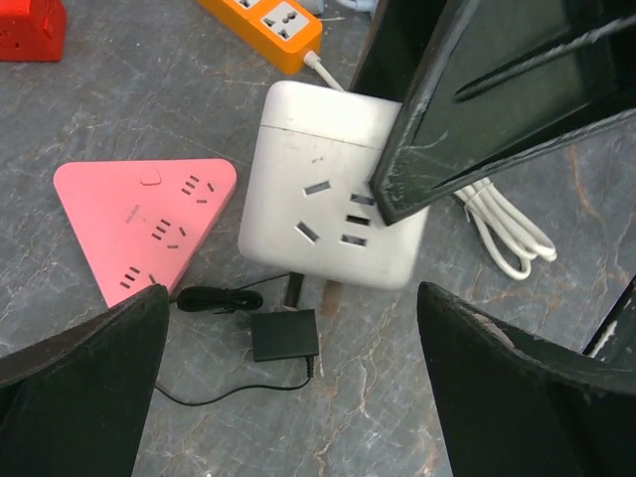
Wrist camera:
Q: Would cropping away the right half of this picture keep the pink triangular power strip at (142, 206) in view?
A: yes
Q: Which of the orange power strip at (273, 24) or the white charger at (315, 233) would a ball rolled straight from the camera at constant speed take longer to hit, if aimed at each in turn?
A: the orange power strip
Q: Assuming the orange power strip at (273, 24) and the white charger at (315, 233) were identical in real size, which would cover more pixels, the white charger at (315, 233) or the orange power strip at (273, 24)?
A: the white charger
Q: Drawing a vertical divider line midway between the white charger at (315, 233) and the pink triangular power strip at (142, 206), which side of it is the pink triangular power strip at (142, 206) on, right or left?
A: left
